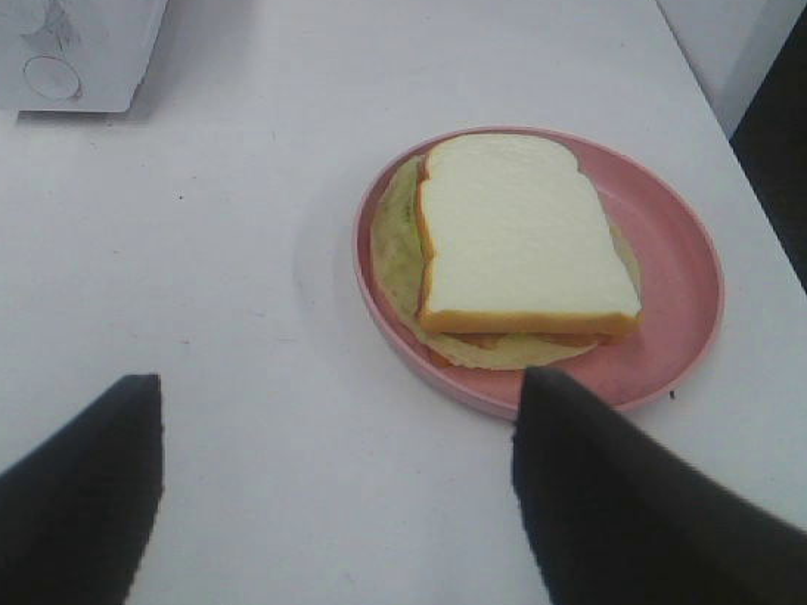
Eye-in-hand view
### tcp to the sandwich at (517, 247) along the approach axis, how far
27 centimeters

### Before grasping the sandwich at (517, 247), should you move the gripper right? Answer yes or no.
yes

